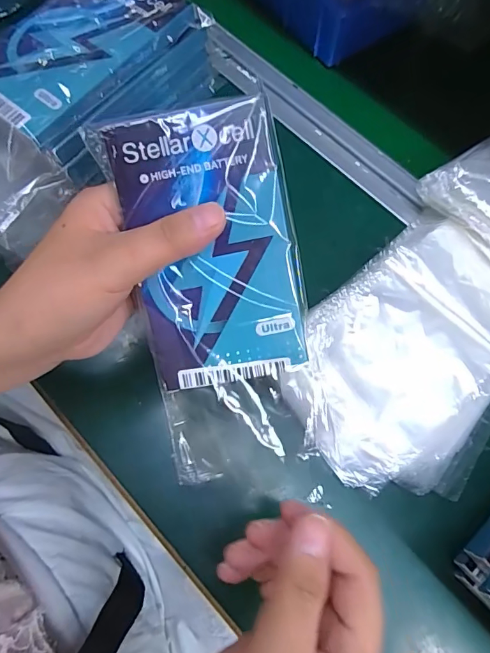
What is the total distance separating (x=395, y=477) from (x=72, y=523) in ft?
0.77

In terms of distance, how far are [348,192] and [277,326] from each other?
207 mm

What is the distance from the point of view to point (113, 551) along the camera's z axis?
0.34 m

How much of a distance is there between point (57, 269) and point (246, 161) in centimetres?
10.2

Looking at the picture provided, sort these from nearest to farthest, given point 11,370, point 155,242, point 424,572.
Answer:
point 155,242
point 11,370
point 424,572

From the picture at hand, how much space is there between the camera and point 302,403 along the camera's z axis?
301 mm

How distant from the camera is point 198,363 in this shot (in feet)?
0.76

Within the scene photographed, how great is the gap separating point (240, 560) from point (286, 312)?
0.411 ft

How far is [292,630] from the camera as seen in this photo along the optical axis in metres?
0.17

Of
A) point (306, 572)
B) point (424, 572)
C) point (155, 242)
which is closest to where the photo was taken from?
point (306, 572)

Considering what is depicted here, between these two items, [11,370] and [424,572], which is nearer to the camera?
[11,370]

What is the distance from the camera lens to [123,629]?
11.24 inches

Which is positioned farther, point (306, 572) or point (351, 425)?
point (351, 425)

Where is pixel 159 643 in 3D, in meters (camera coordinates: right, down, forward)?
(-0.064, 0.237, 0.333)

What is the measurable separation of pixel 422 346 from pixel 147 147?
216 millimetres

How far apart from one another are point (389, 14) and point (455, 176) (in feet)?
0.51

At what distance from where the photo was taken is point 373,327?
1.000ft

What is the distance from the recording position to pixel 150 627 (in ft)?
1.09

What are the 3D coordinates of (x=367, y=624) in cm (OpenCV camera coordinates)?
(5.1, 12.4, 18.5)

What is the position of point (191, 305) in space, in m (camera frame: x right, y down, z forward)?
(-0.027, -0.010, 0.225)

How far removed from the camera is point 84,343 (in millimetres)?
236

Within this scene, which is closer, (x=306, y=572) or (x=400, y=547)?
(x=306, y=572)

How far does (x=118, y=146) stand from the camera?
0.679ft
